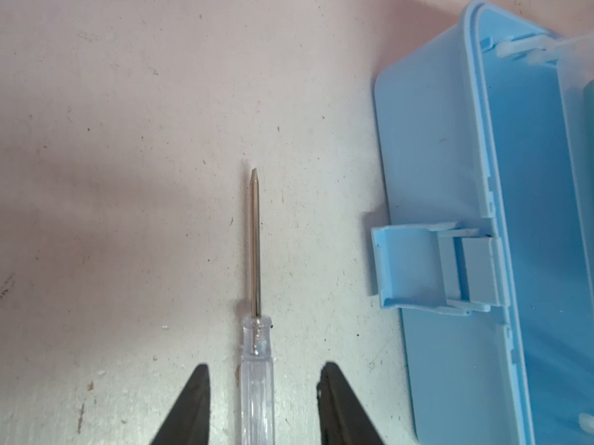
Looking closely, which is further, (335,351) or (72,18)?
(335,351)

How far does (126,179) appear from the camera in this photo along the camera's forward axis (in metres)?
0.137

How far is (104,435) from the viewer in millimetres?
130

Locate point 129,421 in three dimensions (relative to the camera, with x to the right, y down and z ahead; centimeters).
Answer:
(-7.2, 7.9, 13.6)

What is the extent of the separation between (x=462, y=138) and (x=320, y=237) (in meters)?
0.091

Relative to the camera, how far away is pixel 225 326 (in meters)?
0.162

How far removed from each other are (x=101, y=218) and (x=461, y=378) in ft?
0.672

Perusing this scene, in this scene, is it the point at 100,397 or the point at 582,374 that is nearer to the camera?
the point at 100,397

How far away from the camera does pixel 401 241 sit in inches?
8.15

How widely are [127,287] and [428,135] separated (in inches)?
7.04

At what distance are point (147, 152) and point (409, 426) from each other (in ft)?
0.764

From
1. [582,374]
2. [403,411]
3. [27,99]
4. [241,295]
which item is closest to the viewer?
[27,99]

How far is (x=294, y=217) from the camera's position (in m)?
0.189

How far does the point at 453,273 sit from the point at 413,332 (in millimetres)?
57

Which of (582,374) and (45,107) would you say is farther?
(582,374)

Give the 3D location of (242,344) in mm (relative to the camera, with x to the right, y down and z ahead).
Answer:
(-28, 57, 166)

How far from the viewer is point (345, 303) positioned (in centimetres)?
20.8

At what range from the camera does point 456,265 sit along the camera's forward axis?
0.612 feet

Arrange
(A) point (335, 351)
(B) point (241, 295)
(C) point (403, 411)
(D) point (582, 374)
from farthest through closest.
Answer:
(D) point (582, 374), (C) point (403, 411), (A) point (335, 351), (B) point (241, 295)

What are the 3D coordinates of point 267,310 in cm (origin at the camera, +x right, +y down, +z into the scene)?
(-1.7, 4.4, 17.6)

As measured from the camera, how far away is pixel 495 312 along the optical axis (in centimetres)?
17.8

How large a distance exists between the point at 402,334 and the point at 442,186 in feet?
0.332

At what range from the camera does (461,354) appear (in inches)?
7.76
